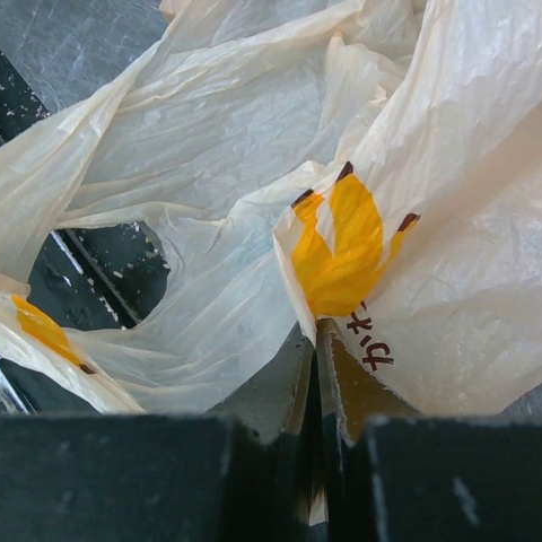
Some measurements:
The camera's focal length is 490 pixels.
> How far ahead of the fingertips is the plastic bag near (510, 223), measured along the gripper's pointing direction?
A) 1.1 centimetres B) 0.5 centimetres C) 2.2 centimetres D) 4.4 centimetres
C
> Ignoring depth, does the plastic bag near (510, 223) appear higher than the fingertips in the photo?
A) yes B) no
A
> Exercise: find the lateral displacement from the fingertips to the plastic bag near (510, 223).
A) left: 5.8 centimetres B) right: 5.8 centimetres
B
